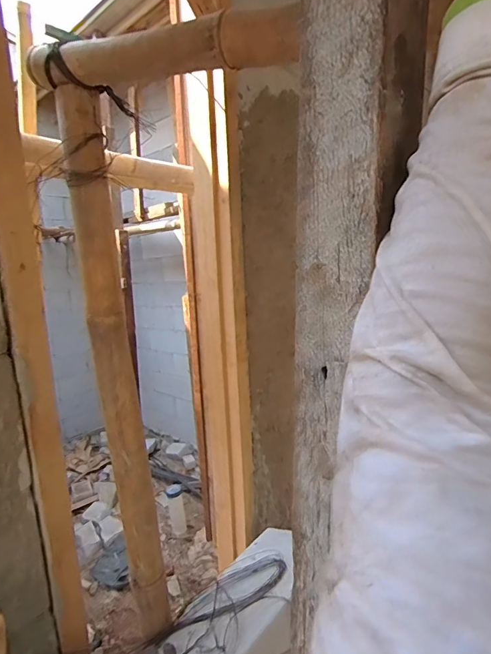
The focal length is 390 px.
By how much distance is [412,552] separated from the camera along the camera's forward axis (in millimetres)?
121

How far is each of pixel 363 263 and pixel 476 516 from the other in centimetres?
12.5

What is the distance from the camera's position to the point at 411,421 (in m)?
0.148

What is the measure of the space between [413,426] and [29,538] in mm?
640

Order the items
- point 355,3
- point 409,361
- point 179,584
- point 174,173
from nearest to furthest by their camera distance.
point 409,361 → point 355,3 → point 174,173 → point 179,584

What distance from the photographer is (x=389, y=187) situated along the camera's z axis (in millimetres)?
199

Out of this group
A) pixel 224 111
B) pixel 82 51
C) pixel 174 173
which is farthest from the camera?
pixel 174 173

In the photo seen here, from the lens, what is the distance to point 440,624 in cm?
10.8

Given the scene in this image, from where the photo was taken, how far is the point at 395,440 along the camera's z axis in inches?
5.80

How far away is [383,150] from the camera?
0.195 metres

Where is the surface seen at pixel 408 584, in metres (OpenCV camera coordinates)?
(0.050, 0.078, 0.117)

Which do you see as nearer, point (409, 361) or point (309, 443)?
point (409, 361)

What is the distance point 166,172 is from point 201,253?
783mm

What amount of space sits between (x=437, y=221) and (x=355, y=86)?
3.50 inches

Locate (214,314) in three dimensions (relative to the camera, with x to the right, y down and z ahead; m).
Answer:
(-0.072, -0.028, 0.918)

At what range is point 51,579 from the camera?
2.029 feet

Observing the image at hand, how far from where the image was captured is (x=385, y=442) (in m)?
0.150

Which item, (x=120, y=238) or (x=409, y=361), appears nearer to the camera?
(x=409, y=361)

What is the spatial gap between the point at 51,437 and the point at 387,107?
601mm

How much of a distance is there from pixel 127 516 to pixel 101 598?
1.997 meters

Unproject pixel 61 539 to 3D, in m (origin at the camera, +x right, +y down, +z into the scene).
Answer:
(-0.289, 0.335, 0.613)

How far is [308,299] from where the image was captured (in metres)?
0.227

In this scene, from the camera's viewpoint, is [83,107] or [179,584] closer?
[83,107]
